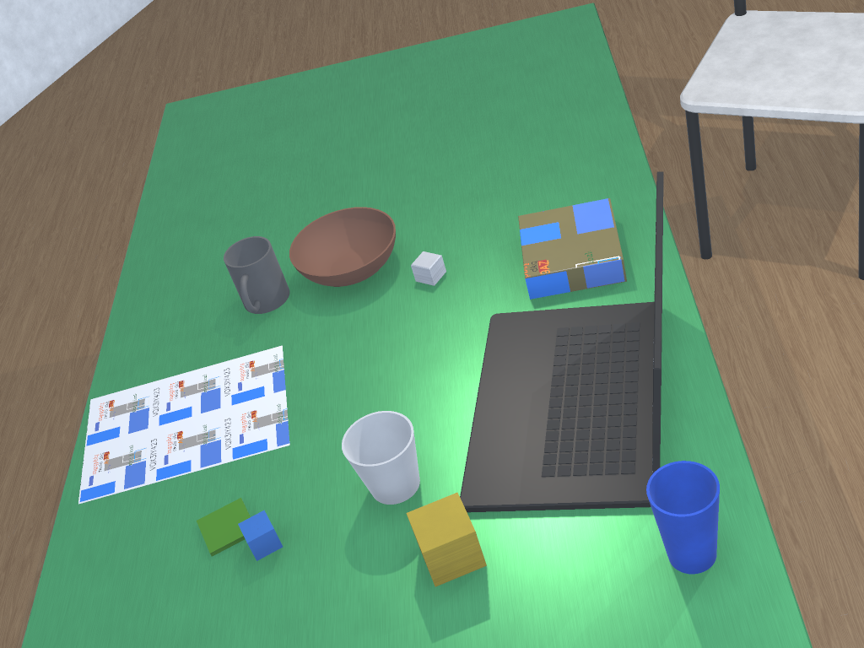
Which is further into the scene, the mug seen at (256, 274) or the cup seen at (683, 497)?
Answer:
mug
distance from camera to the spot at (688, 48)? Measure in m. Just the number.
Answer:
3.67
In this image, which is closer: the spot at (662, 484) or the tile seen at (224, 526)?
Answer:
spot at (662, 484)
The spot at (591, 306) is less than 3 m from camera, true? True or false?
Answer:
True.
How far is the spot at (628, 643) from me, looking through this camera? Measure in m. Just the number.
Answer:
1.21
